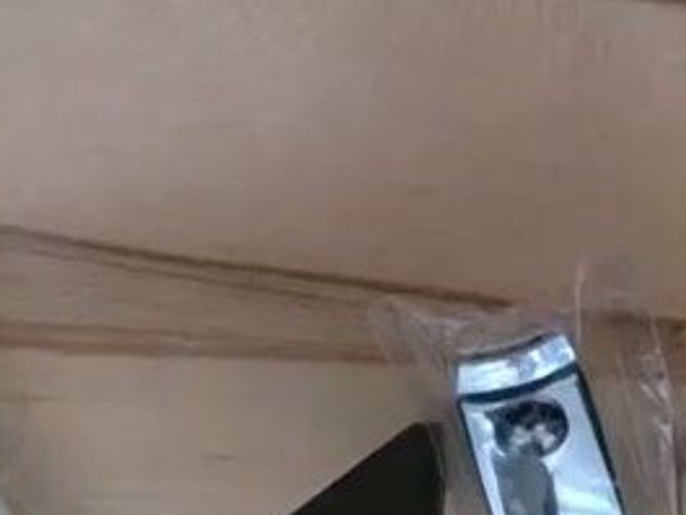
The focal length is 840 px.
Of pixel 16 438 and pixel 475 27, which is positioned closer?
pixel 475 27

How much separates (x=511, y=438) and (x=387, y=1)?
5.3 centimetres

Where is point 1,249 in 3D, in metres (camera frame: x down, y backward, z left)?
(-0.001, -0.105, 0.038)

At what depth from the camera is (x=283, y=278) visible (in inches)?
4.00

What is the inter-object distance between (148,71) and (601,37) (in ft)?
0.161

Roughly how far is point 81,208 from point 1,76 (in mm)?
16

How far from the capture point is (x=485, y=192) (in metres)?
0.096

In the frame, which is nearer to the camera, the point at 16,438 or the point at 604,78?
the point at 604,78

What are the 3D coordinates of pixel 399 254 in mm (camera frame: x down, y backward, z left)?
(0, -99, -7)

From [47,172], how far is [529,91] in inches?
2.14

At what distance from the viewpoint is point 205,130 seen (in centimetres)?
9.8

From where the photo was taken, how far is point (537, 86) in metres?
0.092

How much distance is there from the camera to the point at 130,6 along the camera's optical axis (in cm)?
9.6

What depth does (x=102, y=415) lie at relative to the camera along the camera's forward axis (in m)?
0.109

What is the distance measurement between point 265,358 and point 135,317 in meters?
0.016

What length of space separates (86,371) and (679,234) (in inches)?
2.88

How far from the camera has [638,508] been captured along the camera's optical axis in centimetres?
10.4

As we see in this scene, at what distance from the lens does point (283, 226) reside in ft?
0.328

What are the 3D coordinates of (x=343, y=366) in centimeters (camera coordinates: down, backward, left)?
(1.3, -10.4, 0.0)

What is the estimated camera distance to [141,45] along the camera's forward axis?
0.097 metres
